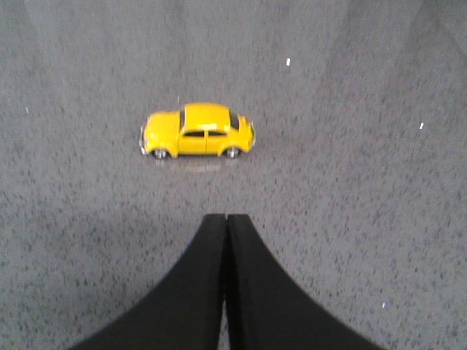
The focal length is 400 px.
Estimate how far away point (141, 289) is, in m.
0.30
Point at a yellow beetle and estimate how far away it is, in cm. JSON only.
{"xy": [204, 128], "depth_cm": 36.7}
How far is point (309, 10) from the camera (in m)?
0.59
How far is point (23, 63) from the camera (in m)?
0.47
